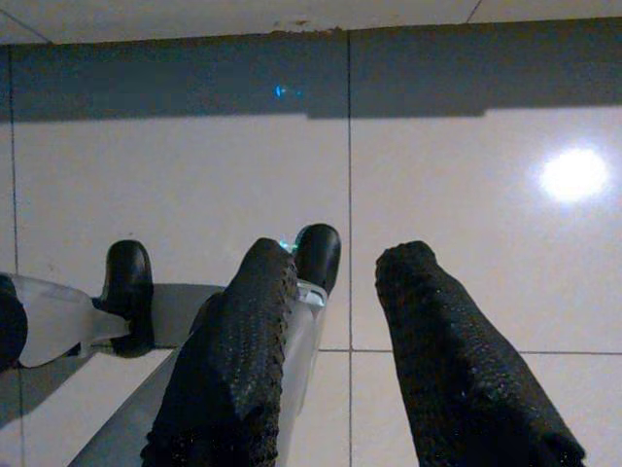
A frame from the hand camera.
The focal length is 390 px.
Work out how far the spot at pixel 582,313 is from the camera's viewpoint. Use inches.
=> 24.0 in.
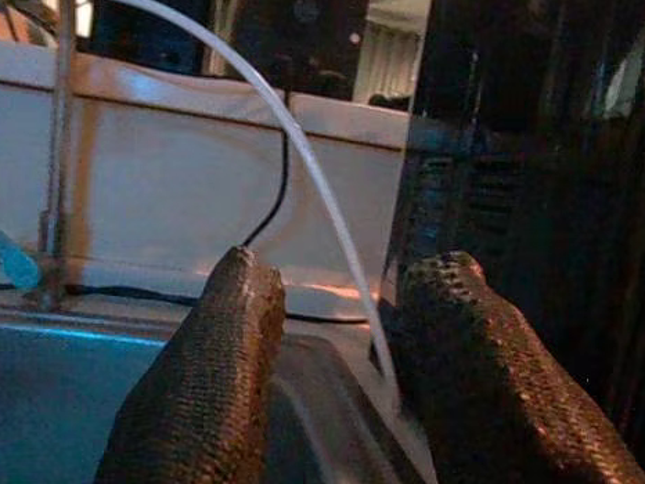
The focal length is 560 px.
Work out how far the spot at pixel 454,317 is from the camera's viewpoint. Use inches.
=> 3.3 in.
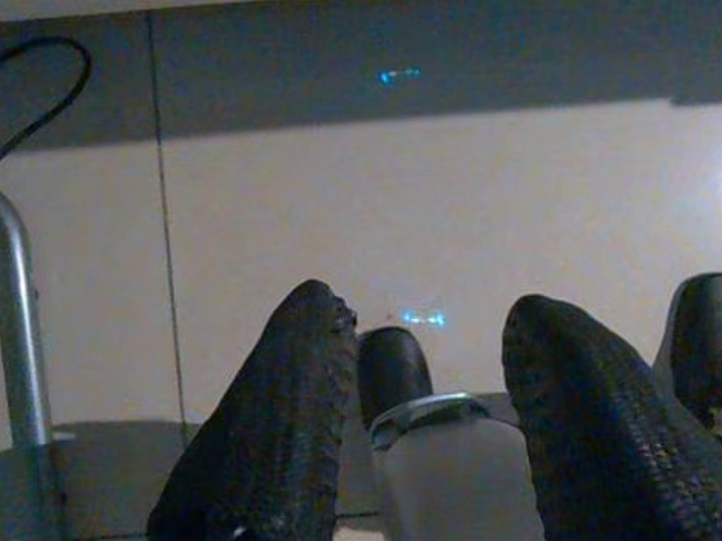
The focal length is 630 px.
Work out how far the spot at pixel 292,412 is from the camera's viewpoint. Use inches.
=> 2.8 in.
